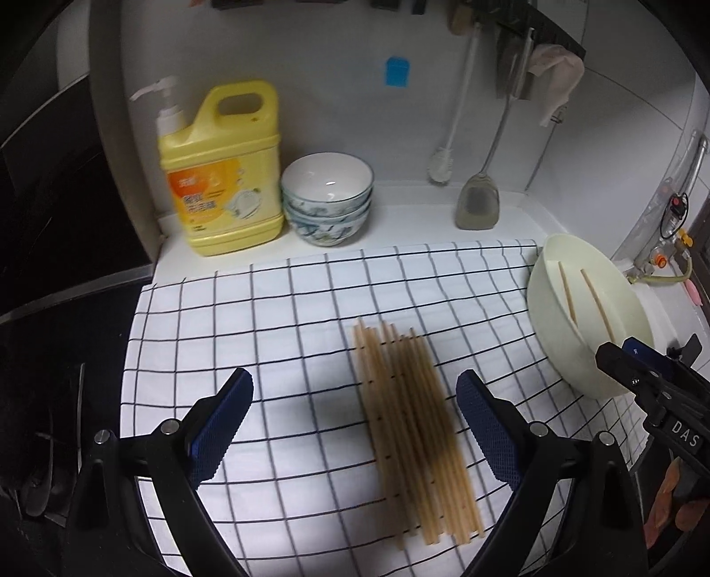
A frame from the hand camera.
How much distance separates the camera from point <519, 416>?
(A) 6 in
(B) 3 in
Answer:
B
Point <302, 311> and point <258, 253>: which is further from the camera?
(A) point <258, 253>
(B) point <302, 311>
Answer:
A
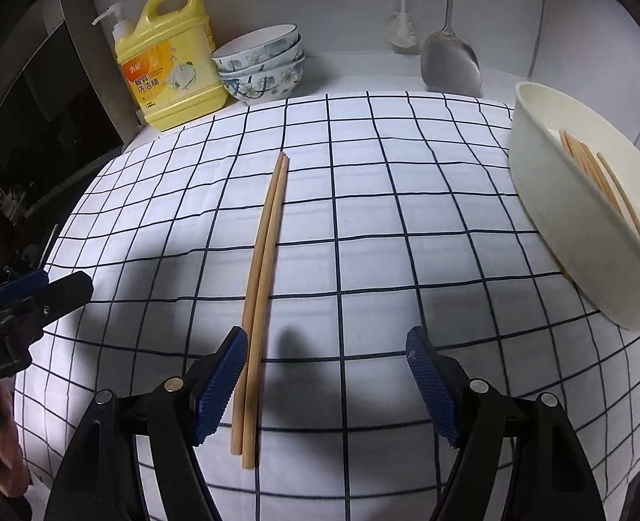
How much distance separates the camera from point <145, 301>?
(A) 6 in
(B) 14 in
(C) 10 in
Answer:
A
Point <245, 410> and point <310, 190>: which is further from the camera?
(A) point <245, 410>
(B) point <310, 190>
Answer:
B
